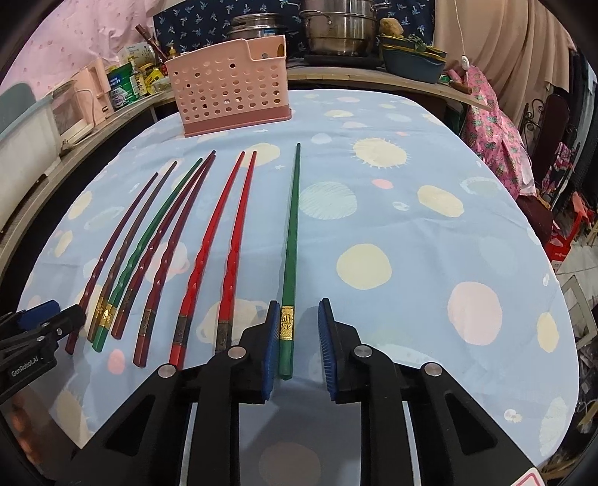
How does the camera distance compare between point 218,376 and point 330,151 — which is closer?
point 218,376

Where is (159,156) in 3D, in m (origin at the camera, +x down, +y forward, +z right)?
(-0.145, 0.287, -0.217)

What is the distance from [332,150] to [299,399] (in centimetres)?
23.4

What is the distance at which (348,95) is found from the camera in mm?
416

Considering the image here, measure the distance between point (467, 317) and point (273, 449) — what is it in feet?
0.44

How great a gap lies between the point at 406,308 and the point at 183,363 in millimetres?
134

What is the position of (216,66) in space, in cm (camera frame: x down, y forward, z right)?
(-26.4, 23.7, -12.1)

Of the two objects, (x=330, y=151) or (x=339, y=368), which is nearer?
(x=339, y=368)

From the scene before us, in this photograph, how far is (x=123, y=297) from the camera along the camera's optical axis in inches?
5.43

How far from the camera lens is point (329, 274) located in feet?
0.47

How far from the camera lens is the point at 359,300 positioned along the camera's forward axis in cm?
12.9

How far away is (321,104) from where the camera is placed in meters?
0.37

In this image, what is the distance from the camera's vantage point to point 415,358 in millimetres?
104

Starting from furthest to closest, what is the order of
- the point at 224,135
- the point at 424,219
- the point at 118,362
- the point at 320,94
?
the point at 320,94, the point at 224,135, the point at 424,219, the point at 118,362

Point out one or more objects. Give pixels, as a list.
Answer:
- blue basin (411, 62)

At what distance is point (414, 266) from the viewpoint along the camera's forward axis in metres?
0.14

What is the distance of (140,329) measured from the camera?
0.12m

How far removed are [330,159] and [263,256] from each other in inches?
5.24
